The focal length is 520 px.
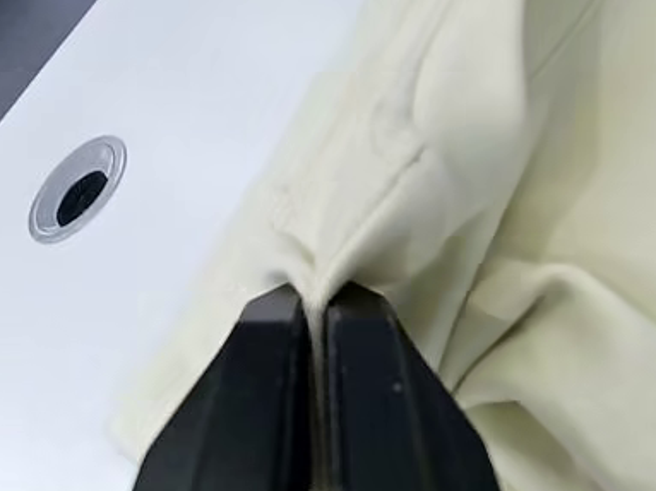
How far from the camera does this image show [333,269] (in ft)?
0.261

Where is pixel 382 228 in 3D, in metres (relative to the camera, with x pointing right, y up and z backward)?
(0.009, 0.003, -0.083)

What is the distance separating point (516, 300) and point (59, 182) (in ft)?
0.962

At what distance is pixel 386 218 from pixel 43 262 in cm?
25.2

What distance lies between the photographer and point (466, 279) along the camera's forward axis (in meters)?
0.110

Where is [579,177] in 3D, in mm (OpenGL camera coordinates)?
(63, 17, -128)

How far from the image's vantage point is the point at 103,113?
1.114 feet

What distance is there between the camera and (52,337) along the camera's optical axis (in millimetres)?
239

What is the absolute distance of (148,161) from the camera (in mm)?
280

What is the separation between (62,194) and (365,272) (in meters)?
0.277

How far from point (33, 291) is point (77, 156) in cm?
9.3

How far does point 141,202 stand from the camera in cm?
26.1

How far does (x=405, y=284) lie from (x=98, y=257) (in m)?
0.204

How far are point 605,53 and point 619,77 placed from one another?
0.012 m

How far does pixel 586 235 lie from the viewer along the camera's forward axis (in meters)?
0.116

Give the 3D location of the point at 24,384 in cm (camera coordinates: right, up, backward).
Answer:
(-13.2, -6.1, -23.1)

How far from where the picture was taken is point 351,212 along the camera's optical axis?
8.5cm

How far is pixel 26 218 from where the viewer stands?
1.049 ft
